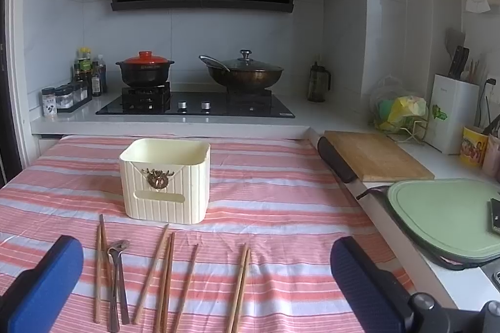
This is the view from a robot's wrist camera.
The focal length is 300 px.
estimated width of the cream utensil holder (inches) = 6.3
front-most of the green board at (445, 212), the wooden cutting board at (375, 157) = green board
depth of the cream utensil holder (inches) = 20.6
